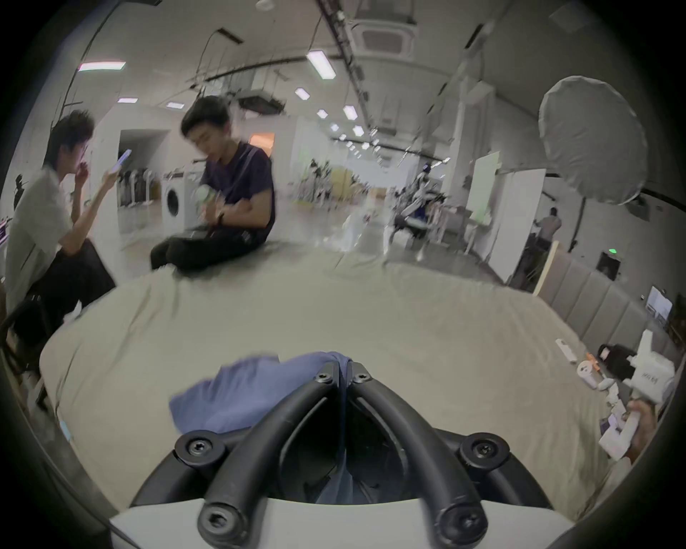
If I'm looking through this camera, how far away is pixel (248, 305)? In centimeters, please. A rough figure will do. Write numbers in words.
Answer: fifty-two centimetres
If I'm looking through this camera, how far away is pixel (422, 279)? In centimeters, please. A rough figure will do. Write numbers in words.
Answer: eighty-seven centimetres
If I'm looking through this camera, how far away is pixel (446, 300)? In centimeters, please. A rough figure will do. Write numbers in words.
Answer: seventy-two centimetres
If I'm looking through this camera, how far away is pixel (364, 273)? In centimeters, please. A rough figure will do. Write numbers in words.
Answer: eighty-two centimetres
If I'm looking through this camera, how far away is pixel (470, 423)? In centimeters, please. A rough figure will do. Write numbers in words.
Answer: twenty-eight centimetres
